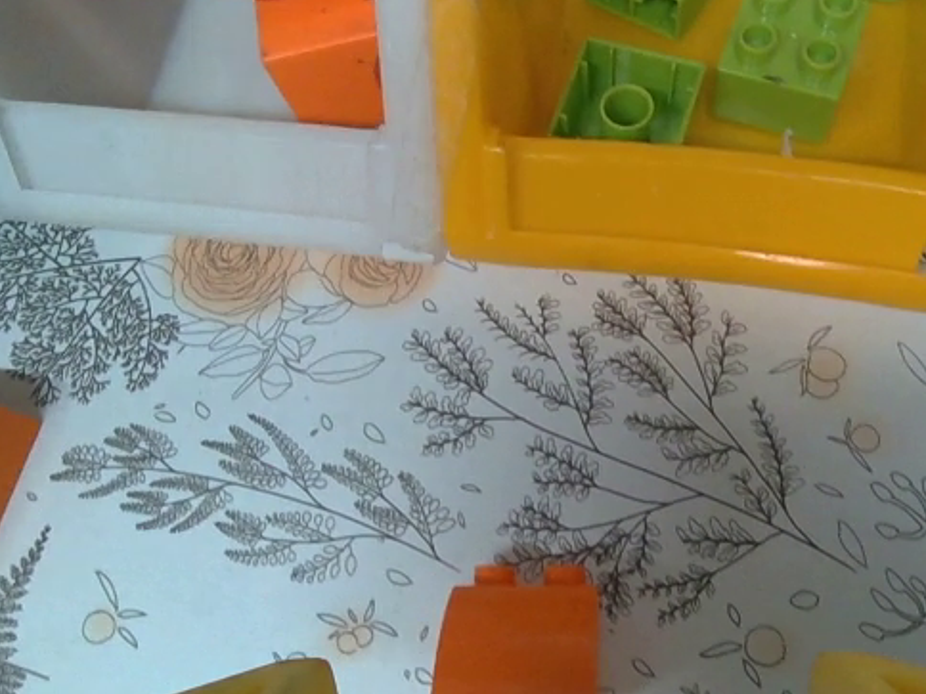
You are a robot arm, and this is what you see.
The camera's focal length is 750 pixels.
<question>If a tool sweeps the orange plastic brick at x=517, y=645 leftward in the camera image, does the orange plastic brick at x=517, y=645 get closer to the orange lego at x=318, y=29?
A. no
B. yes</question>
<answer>B.</answer>
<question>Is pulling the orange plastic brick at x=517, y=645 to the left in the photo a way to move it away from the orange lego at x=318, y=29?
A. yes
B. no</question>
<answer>B.</answer>
